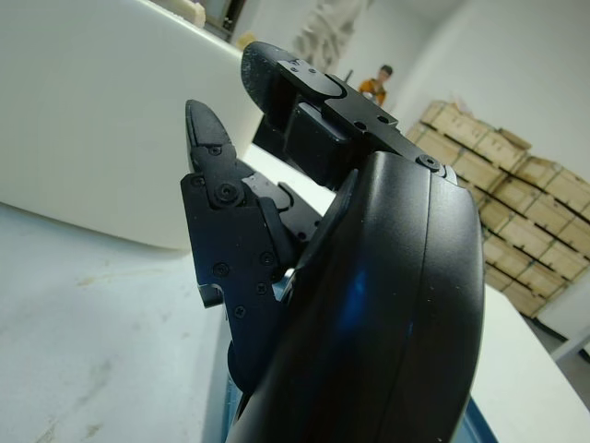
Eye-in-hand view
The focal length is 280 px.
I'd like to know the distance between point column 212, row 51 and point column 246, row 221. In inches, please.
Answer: Roughly 5.0 inches.
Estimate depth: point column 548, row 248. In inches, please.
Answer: Roughly 112.5 inches.
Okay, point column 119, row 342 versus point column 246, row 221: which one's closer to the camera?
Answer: Point column 246, row 221.
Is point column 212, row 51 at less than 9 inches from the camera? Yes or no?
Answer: Yes.
